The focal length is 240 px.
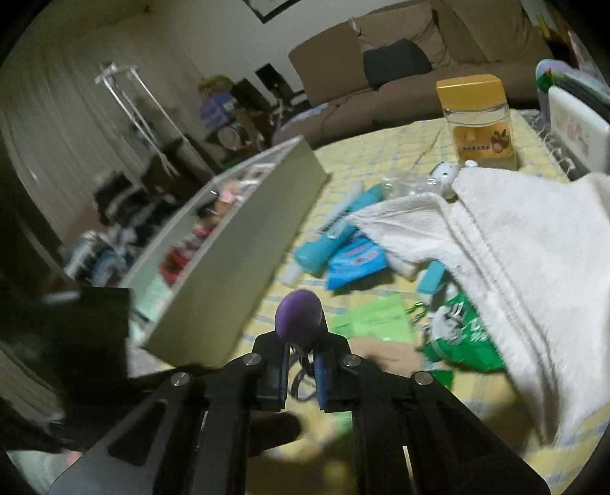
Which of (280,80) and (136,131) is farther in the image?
(280,80)

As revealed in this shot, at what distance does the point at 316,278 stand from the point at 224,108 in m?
2.009

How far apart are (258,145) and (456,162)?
4.488ft

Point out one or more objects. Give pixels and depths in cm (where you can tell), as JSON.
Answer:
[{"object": "white towel", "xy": [515, 243]}, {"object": "green sachet", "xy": [466, 335], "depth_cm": 11.9}, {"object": "purple eyelash curler", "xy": [299, 315], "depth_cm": 8.6}, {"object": "yellow-lidded jar", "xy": [479, 121], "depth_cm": 17.6}]

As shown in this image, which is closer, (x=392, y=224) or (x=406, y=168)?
(x=392, y=224)

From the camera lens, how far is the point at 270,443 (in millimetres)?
85

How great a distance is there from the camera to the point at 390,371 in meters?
0.145

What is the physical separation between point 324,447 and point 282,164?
13.78 inches

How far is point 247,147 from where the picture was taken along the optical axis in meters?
1.509

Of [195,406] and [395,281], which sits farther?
[395,281]

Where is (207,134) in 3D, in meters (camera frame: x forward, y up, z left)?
(1.826, 1.070, 0.832)

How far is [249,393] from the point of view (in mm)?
67

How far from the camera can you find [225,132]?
5.713 ft

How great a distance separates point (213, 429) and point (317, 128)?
118.5cm

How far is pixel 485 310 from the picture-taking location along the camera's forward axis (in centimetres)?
11.3

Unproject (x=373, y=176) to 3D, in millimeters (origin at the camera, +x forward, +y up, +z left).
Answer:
(357, 125, -121)

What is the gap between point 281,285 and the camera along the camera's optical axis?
29.2cm

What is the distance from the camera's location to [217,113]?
1697 millimetres
